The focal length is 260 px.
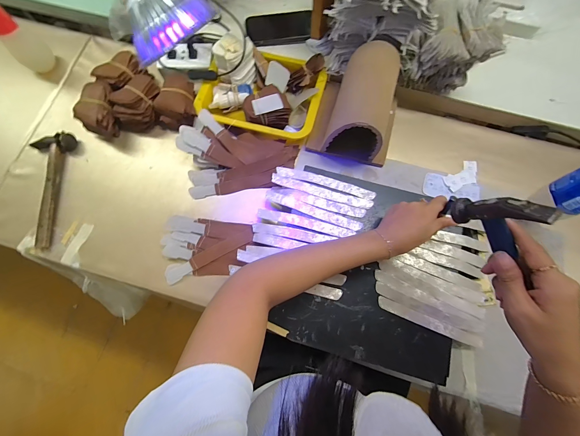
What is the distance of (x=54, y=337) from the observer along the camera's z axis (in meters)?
1.146

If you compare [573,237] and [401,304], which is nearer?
[401,304]

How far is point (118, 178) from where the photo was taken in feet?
1.832

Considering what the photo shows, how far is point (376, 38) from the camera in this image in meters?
0.527

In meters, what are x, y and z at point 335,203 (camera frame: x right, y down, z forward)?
(0.084, -0.026, 0.480)

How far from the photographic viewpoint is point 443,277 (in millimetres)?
441

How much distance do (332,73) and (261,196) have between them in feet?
1.029

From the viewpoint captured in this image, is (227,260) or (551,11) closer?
(227,260)

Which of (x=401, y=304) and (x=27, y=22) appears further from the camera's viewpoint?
(x=27, y=22)

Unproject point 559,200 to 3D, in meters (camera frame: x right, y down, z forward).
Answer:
(0.428, -0.027, 0.419)

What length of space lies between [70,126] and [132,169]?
0.184m

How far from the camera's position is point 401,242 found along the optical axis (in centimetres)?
39.7

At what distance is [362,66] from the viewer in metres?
0.514

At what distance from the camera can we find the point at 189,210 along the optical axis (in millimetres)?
536

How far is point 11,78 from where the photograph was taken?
659 mm

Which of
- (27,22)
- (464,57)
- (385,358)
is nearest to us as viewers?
(385,358)

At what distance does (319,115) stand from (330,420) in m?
0.541

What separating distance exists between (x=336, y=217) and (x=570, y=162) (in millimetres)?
504

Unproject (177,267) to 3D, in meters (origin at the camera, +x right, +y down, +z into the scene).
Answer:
(-0.214, 0.093, 0.501)

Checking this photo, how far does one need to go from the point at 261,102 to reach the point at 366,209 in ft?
0.961

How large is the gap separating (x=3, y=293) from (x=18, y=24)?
3.725ft

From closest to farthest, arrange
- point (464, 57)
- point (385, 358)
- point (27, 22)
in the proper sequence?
point (385, 358) → point (464, 57) → point (27, 22)

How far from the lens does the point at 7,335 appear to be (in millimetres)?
1130
